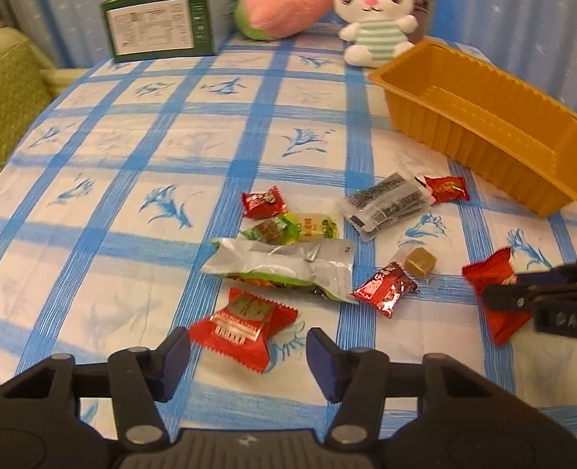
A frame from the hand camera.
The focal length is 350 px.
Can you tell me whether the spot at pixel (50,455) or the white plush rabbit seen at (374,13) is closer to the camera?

the spot at pixel (50,455)

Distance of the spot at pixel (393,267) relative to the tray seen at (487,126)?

299 mm

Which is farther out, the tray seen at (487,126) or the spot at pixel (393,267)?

the tray seen at (487,126)

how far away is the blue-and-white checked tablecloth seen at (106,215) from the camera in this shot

306 mm

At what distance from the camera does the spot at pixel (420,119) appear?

348 mm

